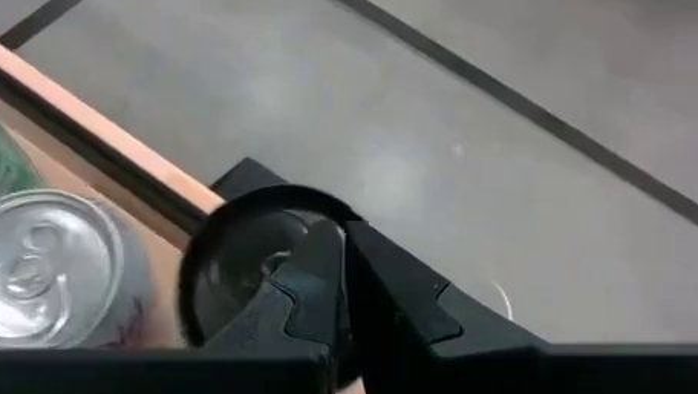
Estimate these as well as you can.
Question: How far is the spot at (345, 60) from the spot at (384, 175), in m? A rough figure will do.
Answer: 0.40 meters

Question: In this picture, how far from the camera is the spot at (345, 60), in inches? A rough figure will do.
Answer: 61 inches

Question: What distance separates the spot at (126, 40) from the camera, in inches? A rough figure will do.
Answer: 56 inches

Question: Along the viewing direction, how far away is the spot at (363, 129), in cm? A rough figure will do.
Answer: 147 centimeters

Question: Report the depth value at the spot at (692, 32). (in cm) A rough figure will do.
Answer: 189 centimeters

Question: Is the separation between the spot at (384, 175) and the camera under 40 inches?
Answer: no

